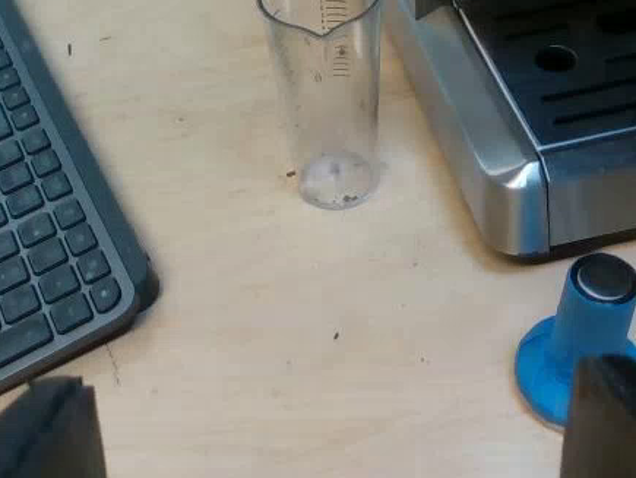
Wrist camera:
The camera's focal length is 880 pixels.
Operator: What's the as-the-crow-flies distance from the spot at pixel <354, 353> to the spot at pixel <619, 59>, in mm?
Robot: That's roughly 182 mm.
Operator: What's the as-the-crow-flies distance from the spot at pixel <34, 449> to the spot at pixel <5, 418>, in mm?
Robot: That's roughly 9 mm.
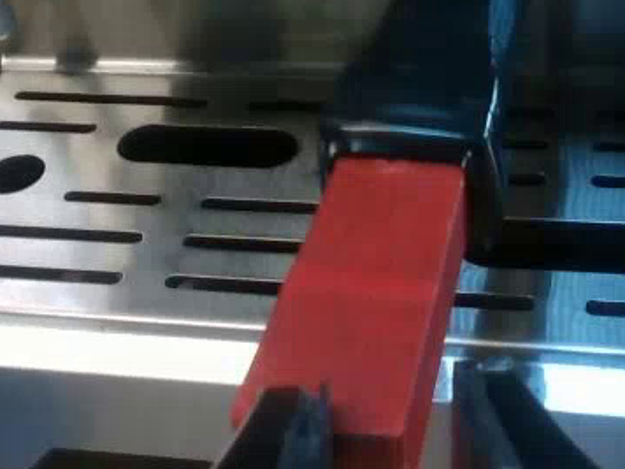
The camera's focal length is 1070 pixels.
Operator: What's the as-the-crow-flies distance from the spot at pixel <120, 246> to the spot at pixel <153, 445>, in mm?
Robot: That's roughly 55 mm.
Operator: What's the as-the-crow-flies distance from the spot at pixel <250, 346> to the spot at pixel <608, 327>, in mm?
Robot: That's roughly 86 mm.
